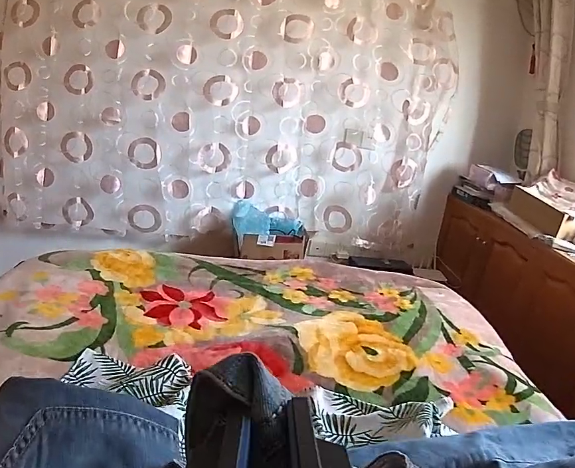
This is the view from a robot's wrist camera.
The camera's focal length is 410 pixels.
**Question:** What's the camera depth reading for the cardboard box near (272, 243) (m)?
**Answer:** 1.75 metres

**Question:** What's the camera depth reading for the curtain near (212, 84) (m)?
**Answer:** 1.69 metres

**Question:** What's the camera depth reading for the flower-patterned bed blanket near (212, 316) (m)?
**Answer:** 0.95 metres

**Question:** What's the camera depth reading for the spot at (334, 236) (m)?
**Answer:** 2.00 metres

